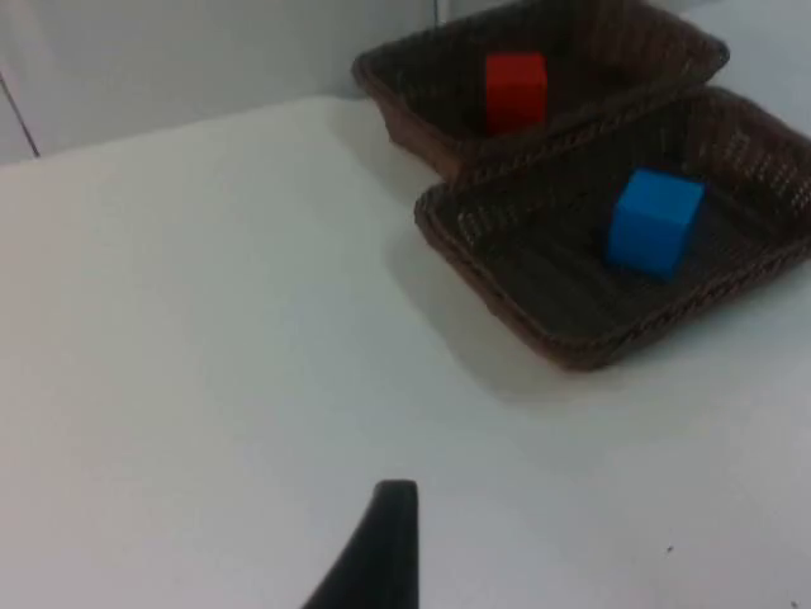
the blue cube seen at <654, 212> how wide ~5.0 cm
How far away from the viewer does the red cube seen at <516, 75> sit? ~65.0 cm
